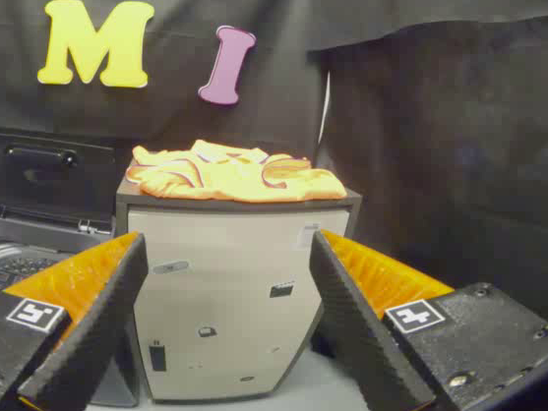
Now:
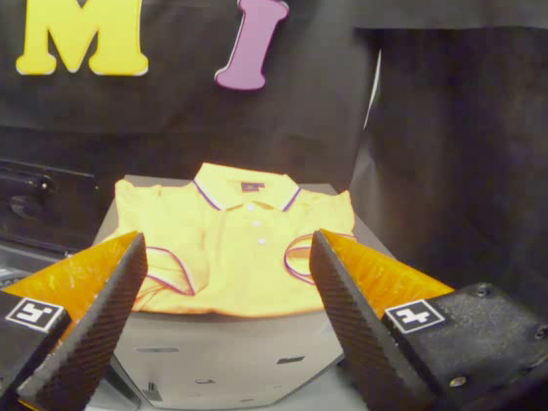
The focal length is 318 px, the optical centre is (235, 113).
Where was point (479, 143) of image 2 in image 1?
[408, 121]
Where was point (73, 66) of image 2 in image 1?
[86, 78]
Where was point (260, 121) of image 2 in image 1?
[234, 130]
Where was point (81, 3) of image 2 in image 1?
[96, 28]
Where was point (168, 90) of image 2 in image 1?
[161, 102]
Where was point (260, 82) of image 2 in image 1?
[234, 98]
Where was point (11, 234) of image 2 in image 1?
[28, 209]
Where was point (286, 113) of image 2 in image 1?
[256, 124]
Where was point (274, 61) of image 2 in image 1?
[245, 81]
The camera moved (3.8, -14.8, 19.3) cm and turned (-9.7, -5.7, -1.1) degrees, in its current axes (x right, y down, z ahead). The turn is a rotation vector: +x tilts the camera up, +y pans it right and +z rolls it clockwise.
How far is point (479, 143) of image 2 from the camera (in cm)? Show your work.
Same point in image 1: (408, 121)
Lens distortion: too large to triangulate
Estimated depth ≈ 46.7 cm
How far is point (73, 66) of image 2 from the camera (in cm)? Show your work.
Same point in image 1: (86, 78)
Lens distortion: too large to triangulate
Estimated depth ≈ 70.8 cm
